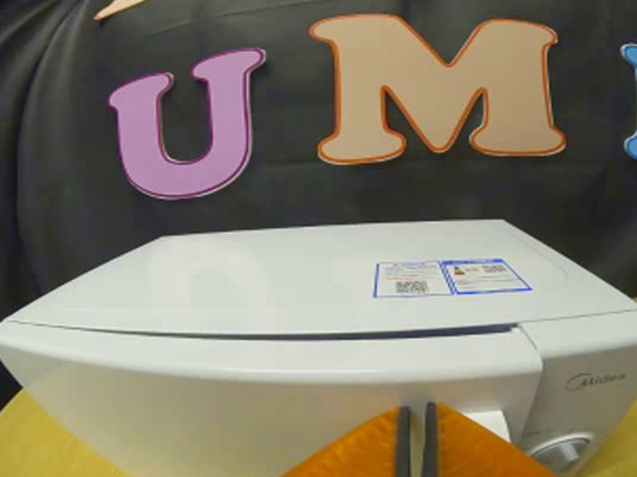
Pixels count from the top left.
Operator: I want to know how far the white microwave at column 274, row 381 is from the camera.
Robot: Looks like 0.132 meters.
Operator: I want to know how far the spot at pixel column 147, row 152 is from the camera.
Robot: Looks like 0.582 meters.
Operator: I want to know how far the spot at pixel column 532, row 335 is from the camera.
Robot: Looks like 0.130 meters.
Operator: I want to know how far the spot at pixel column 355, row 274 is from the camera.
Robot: Looks like 0.223 meters.
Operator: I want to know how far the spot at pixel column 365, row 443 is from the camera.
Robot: Looks like 0.103 meters.
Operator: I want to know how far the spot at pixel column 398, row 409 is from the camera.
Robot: Looks like 0.126 meters.
